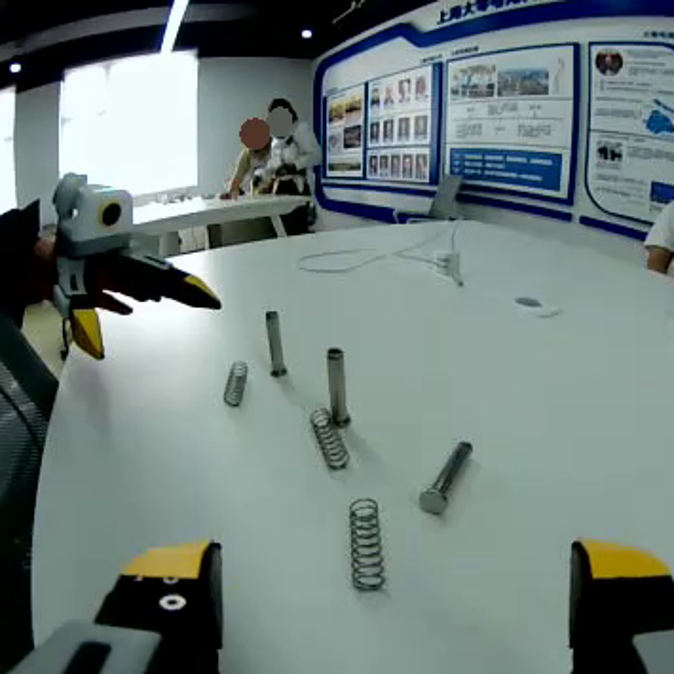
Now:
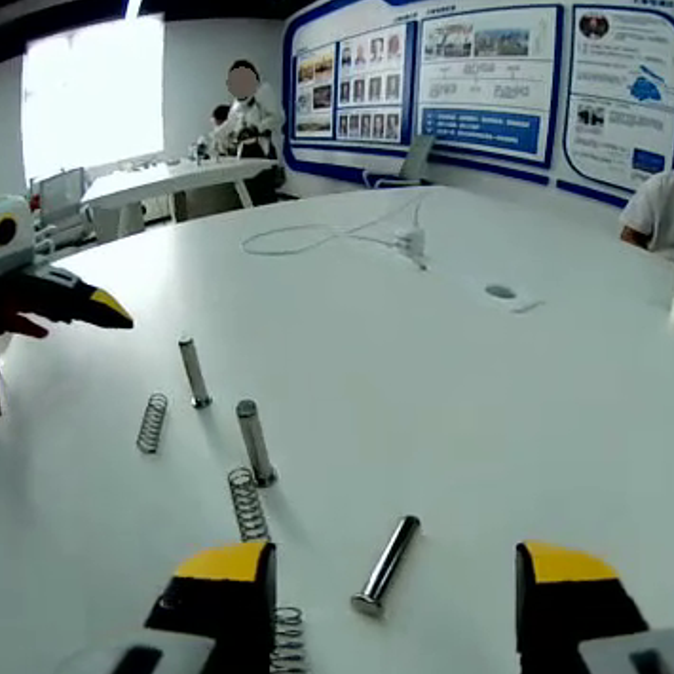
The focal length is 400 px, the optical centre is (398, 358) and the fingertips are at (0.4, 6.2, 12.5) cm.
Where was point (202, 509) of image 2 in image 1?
[286, 444]
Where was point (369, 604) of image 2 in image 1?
[436, 498]
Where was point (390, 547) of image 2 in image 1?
[450, 459]
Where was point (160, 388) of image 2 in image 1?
[240, 358]
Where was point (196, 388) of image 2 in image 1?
[275, 357]
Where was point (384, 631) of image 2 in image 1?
[446, 524]
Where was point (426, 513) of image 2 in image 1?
[476, 445]
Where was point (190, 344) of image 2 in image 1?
[275, 316]
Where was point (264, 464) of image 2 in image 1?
[343, 408]
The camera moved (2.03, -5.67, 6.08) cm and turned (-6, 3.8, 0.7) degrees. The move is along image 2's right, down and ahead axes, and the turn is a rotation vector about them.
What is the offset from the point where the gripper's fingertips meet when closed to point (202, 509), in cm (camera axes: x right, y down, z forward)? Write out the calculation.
In image 1: (286, 444)
Lens distortion: too large to triangulate
Depth by eye ≈ 20.3 cm
Right of the camera ≈ -11.5 cm
Down from the camera ≈ 8.9 cm
From the fingertips = (right, down, depth) − fingertips = (-11.5, 8.9, 20.3) − (0.4, 6.2, 12.5) = (-11.9, 2.7, 7.8) cm
Between the fingers? no
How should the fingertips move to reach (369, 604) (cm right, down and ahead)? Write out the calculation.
In image 1: (436, 498)
Lens distortion: too large to triangulate
Depth by eye ≈ 15.7 cm
Right of the camera ≈ -1.3 cm
Down from the camera ≈ 11.2 cm
From the fingertips = (right, down, depth) − fingertips = (-1.3, 11.2, 15.7) − (0.4, 6.2, 12.5) = (-1.7, 5.0, 3.2) cm
Between the fingers? no
